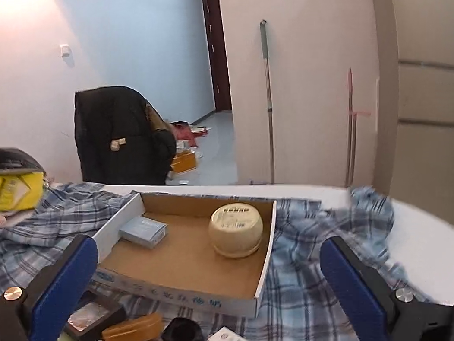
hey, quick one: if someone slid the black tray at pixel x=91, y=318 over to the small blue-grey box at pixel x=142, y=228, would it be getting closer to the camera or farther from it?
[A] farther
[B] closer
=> A
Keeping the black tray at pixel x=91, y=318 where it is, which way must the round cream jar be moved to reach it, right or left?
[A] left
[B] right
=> A
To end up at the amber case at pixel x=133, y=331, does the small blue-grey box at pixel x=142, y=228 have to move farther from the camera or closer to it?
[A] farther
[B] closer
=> B
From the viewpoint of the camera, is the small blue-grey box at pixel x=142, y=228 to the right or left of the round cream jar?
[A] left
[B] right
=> A
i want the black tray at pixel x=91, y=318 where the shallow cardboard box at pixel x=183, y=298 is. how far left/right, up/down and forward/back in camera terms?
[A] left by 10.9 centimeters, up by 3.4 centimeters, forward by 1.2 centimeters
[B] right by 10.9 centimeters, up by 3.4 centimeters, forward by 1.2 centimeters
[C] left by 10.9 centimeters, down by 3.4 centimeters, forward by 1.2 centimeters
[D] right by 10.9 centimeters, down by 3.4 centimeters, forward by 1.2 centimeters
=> B
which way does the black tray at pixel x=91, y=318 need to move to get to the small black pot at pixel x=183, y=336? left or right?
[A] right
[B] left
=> A
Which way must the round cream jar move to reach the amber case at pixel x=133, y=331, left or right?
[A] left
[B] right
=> A
